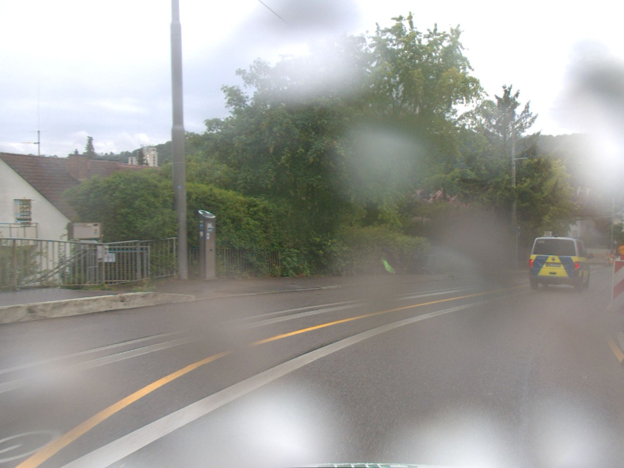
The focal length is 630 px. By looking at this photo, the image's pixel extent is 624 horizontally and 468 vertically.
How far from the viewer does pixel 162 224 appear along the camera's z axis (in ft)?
52.1

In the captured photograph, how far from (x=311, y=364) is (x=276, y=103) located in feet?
51.9

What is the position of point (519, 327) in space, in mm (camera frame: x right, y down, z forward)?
(3725, 1594, 11187)

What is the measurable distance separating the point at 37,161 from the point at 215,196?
25004 mm

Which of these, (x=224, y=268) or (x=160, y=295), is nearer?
(x=160, y=295)

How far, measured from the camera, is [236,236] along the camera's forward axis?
18.7 meters

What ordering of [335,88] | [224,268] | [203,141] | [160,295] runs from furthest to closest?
[203,141], [335,88], [224,268], [160,295]

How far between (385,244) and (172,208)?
1350 cm

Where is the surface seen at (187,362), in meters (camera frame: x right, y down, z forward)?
(-1.40, 1.38, 7.14)

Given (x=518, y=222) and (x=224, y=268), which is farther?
(x=518, y=222)

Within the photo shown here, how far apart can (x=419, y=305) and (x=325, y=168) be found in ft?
30.9

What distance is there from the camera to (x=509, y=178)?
48257 millimetres

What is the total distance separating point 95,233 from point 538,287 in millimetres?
15811

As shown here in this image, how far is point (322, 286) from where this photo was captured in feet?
60.1

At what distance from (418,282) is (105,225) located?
11.7 metres

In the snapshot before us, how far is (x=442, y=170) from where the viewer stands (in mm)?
38206

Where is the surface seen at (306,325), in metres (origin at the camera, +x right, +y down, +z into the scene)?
(-0.08, 1.44, 10.47)

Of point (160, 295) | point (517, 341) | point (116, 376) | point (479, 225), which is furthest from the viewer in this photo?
point (479, 225)

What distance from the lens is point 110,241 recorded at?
625 inches

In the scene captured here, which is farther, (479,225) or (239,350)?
(479,225)

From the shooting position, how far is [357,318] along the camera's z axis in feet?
38.0

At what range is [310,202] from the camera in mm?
22161

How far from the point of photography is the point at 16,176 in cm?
3628
